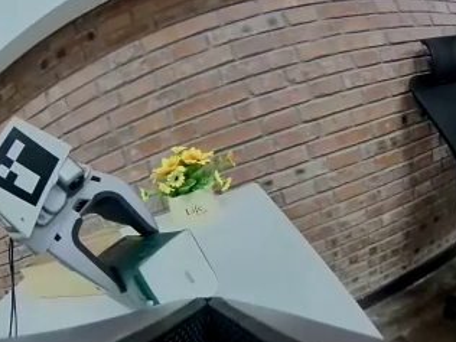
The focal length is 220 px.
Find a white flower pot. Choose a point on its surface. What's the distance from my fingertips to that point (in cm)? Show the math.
Where the fingertips would meet: at (194, 298), depth ≈ 10.7 cm
White flower pot: at (196, 208), depth ≈ 51.3 cm
Forward = object depth - fingertip depth = 51.3 - 10.7 = 40.6 cm
Right of the fingertips ≈ -1.9 cm
Down from the fingertips ≈ -2.3 cm
Distance = √(forward² + right² + down²) = √(40.6² + (-1.9)² + (-2.3)²) = 40.7 cm
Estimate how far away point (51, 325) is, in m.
0.304
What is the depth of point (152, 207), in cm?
69.9
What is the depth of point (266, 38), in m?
0.553
